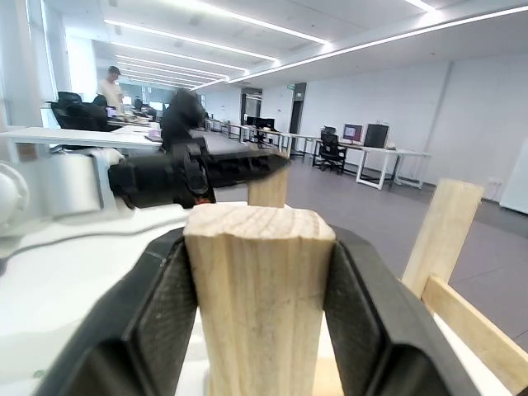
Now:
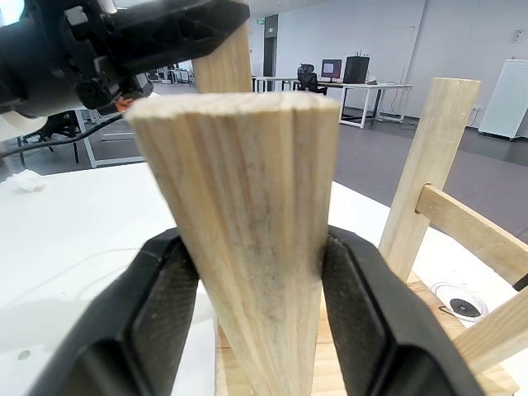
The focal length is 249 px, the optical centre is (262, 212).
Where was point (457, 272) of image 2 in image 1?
hidden
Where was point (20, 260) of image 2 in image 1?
[48, 284]
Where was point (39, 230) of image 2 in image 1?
[69, 258]
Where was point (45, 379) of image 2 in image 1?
on the gripper
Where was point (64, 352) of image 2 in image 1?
on the gripper
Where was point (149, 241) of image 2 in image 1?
on the gripper
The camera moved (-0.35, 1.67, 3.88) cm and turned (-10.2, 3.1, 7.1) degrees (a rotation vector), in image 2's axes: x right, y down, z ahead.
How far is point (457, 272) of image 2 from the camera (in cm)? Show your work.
In image 1: hidden, so can't triangulate
Depth ≈ 34.4 cm
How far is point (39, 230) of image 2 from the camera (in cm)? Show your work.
In image 1: (69, 258)
Lens distortion: small
Without the rotation = (69, 258) rotated by (10.2, -3.1, -7.1) degrees = (57, 239)
Disparity in x = 57 - 39 = 18 px
Pixels from centre = 57 - 262 = -205 px
Depth = (focal length · move right - pixels from centre · move ahead) / disparity = (249 · (-0.35) - (-205) · 3.88) / 18 = (-87.15 - (-795.4)) / 18 = 708.25 / 18 = 39.3 cm
